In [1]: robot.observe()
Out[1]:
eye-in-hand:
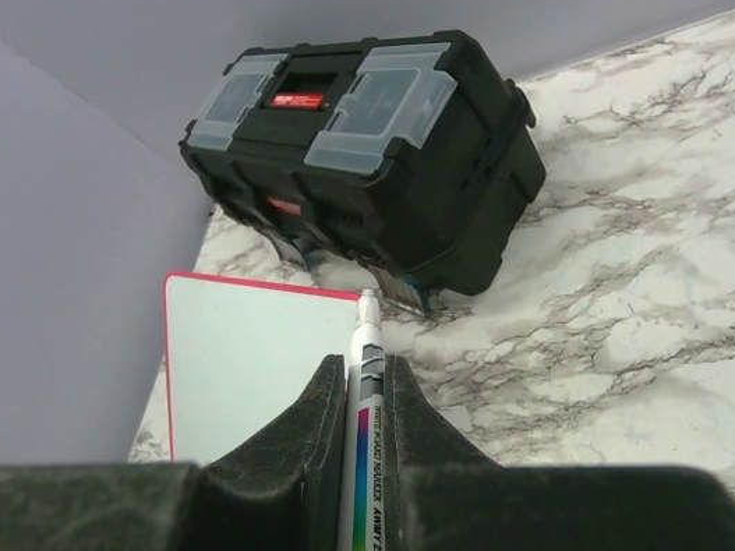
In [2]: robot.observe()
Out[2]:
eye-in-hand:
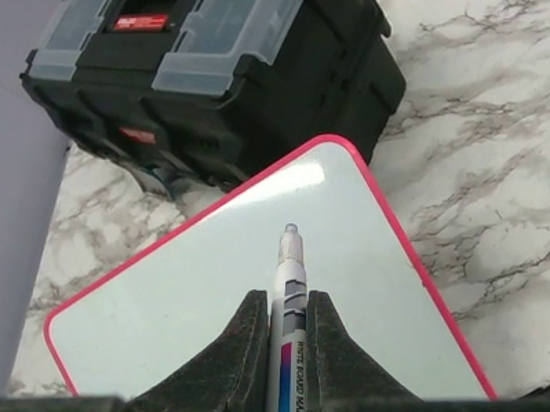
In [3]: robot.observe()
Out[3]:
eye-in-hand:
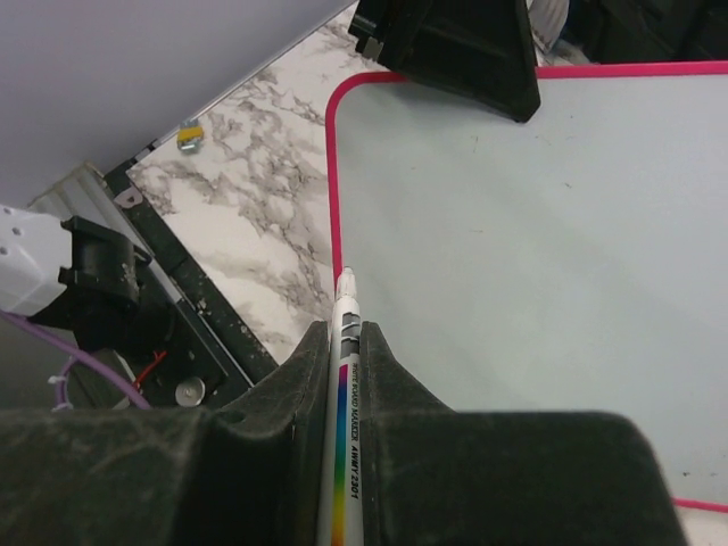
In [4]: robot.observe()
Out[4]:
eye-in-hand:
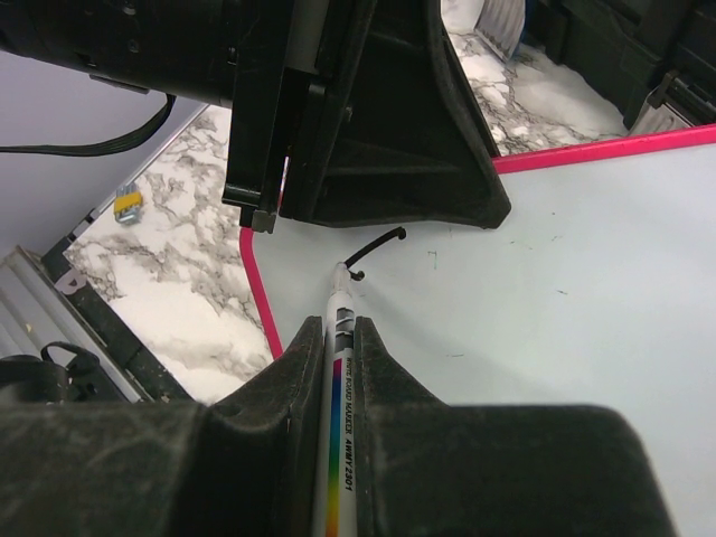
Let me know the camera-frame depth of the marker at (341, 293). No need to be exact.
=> 16 centimetres.
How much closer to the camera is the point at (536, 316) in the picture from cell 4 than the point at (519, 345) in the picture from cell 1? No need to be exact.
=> 35 centimetres.
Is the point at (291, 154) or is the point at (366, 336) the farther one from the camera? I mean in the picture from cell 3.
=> The point at (291, 154).
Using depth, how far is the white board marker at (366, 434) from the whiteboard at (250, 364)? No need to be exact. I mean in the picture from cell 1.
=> 47 centimetres.
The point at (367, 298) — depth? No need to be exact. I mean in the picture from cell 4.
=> 19 centimetres.
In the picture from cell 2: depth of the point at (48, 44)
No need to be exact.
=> 67 centimetres.
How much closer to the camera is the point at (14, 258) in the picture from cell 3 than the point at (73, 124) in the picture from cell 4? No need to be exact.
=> 20 centimetres.
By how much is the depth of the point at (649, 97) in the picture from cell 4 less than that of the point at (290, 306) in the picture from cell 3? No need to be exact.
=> 12 centimetres.
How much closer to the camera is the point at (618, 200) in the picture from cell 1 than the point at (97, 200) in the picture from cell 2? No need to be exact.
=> 31 centimetres.
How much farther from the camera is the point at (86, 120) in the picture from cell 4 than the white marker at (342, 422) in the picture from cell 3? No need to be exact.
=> 40 centimetres.
